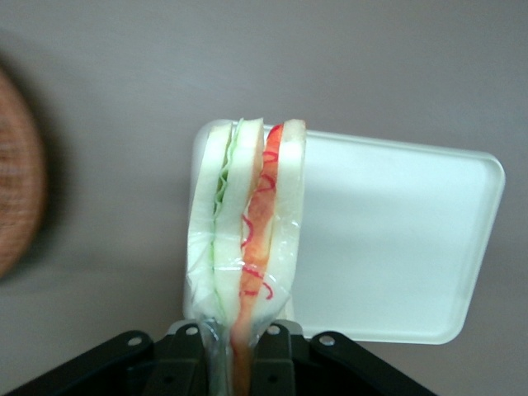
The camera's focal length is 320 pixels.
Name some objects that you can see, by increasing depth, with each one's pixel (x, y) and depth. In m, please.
- brown wicker basket: [22, 172]; 0.299 m
- white plastic tray: [394, 236]; 0.403 m

